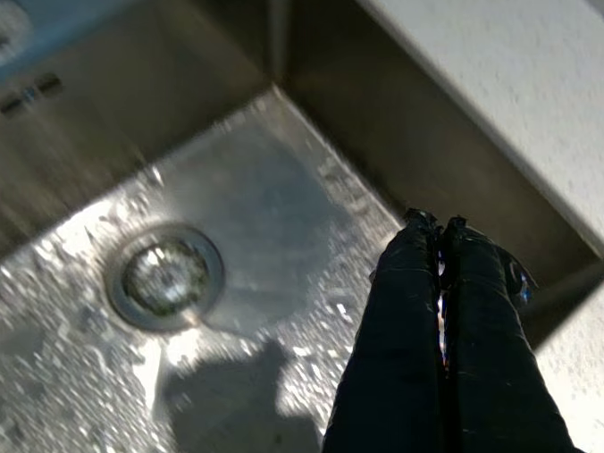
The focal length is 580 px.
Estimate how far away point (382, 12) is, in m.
0.49
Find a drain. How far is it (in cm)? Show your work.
Location: (164, 268)
Edge pixels: (107, 291), (221, 266)
Size in pixels = sqrt((221 - 107)^2 + (291 - 266)^2) = 117 px
True size: about 11.7 cm
Distance from the camera = focal length * true size / size in pixels = 580 * 11.7 / 117 = 58.0 cm
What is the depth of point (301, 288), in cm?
63.1
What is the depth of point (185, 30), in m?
0.51
